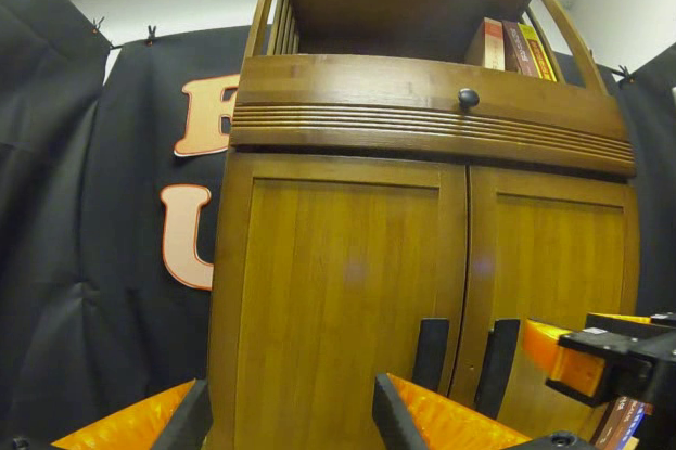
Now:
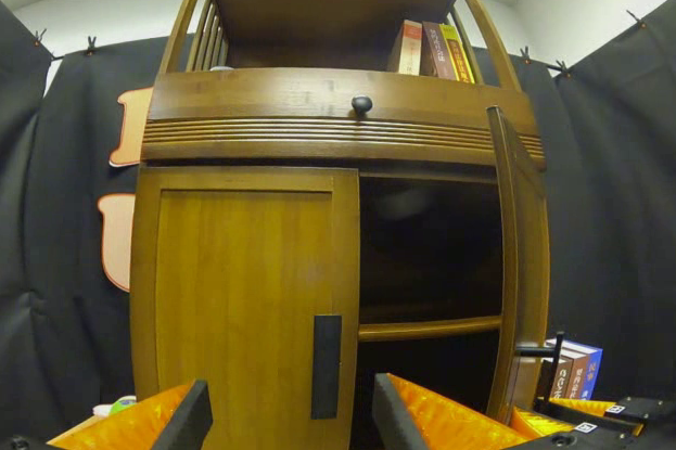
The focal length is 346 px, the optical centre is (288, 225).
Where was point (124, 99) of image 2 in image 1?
[189, 88]
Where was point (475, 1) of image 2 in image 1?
[552, 1]
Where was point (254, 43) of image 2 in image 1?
[326, 37]
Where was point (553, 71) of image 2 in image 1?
[617, 75]
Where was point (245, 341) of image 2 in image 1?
[340, 343]
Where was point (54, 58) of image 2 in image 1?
[113, 46]
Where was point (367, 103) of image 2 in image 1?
[473, 97]
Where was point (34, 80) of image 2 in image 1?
[93, 67]
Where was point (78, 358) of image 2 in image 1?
[129, 353]
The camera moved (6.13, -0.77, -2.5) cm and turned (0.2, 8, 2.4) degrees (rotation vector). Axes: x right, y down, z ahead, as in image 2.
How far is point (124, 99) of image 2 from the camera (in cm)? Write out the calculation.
Match in image 1: (189, 88)
Lens distortion: too large to triangulate
Depth by eye ~ 95.5 cm
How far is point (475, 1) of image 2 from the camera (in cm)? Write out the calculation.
Match in image 1: (552, 1)
Lens distortion: too large to triangulate
Depth by eye ~ 49.0 cm
